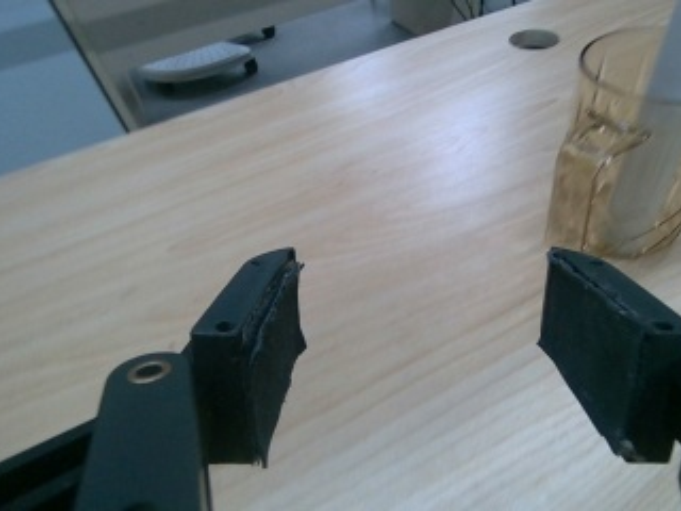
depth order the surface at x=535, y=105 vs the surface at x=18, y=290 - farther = The surface at x=535, y=105.
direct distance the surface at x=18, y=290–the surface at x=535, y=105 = 40.4 centimetres.
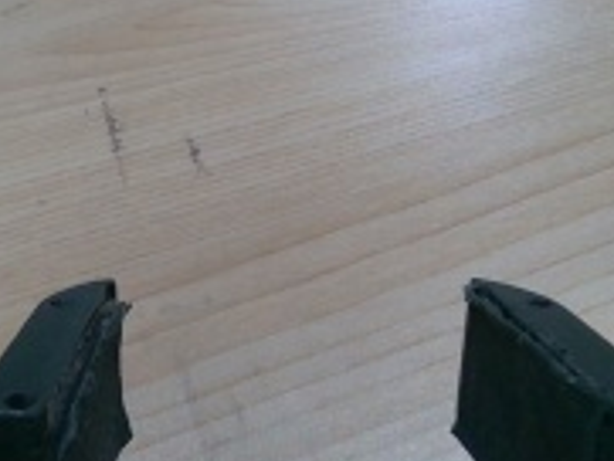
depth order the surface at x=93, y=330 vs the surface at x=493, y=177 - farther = The surface at x=493, y=177.
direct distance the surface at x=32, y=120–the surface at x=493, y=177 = 13.4 centimetres.
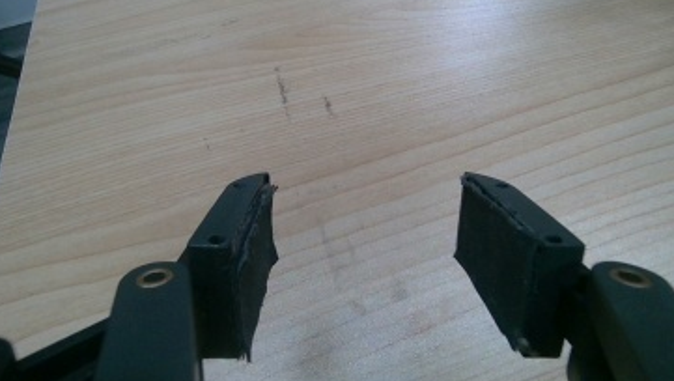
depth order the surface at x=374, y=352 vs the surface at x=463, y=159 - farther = The surface at x=463, y=159.
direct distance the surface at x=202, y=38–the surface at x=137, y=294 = 21.8 centimetres.
